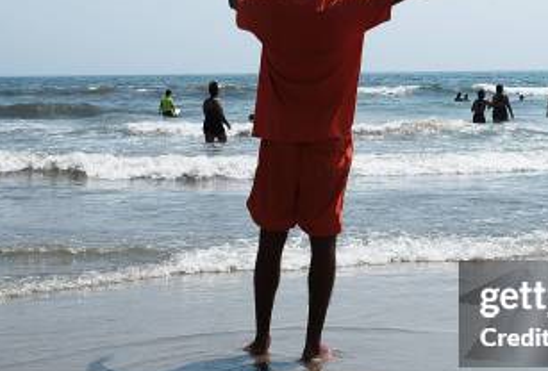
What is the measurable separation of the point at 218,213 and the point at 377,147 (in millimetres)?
13241

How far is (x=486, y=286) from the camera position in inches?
275

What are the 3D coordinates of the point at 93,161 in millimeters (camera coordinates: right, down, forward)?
(-2839, -381, 17809)

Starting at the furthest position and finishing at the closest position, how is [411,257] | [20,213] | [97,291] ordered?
[20,213] > [411,257] > [97,291]

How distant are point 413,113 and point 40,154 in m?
24.3

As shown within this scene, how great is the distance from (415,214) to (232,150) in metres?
10.9

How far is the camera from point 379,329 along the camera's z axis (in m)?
5.48

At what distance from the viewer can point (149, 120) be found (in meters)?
35.8

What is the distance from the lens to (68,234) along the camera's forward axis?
9.81 m

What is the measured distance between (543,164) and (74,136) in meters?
14.3

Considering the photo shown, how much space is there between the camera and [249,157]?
64.3 feet

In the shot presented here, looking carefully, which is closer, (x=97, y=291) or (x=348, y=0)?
(x=348, y=0)

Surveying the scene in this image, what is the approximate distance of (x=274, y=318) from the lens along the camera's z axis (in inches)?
230

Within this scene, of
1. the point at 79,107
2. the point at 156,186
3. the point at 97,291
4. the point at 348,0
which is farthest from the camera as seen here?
the point at 79,107

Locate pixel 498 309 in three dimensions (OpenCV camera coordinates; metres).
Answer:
(1.24, 0.69, 6.05)

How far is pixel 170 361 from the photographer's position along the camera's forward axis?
4.82m

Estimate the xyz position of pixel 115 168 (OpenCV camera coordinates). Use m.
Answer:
(-2.45, -0.26, 17.42)

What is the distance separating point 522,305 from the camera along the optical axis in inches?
242

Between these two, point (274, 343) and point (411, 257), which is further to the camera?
point (411, 257)

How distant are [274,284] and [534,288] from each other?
2638 mm

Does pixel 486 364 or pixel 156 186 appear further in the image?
pixel 156 186

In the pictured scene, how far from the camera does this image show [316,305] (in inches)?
185

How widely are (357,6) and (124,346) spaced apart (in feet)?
6.52
